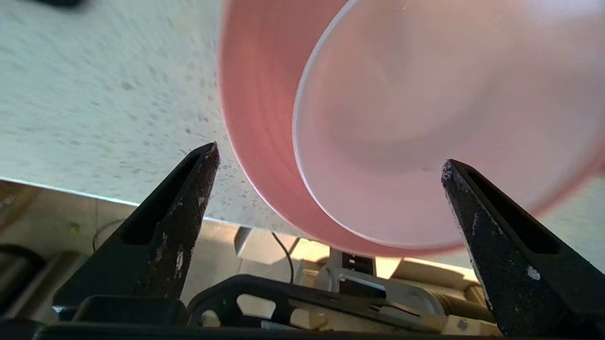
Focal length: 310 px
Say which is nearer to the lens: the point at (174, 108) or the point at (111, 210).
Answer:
point at (174, 108)
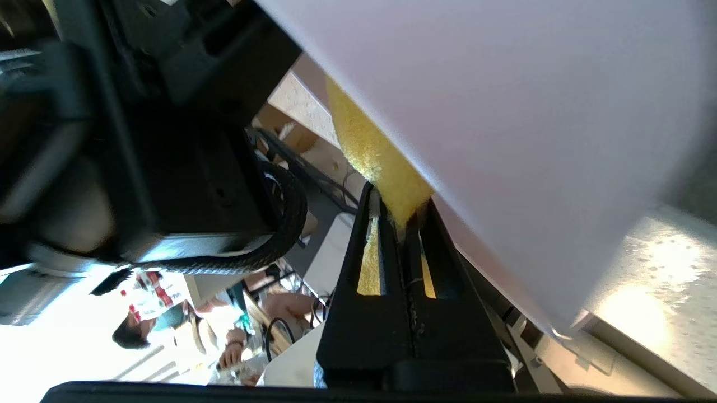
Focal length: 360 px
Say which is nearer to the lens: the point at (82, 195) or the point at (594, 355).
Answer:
point at (82, 195)
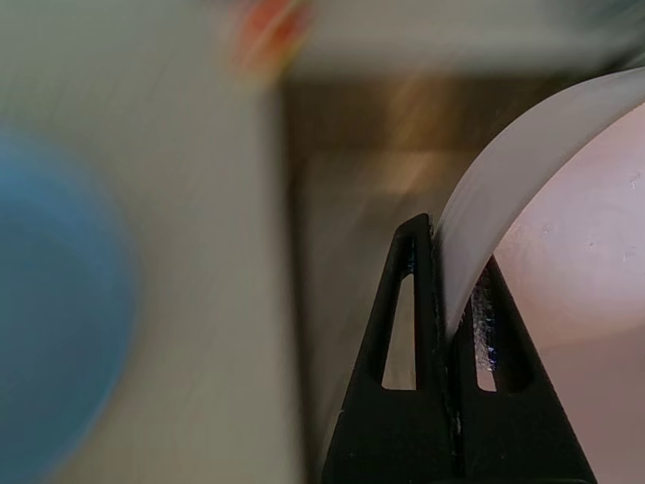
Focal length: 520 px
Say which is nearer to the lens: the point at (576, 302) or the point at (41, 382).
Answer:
point at (576, 302)
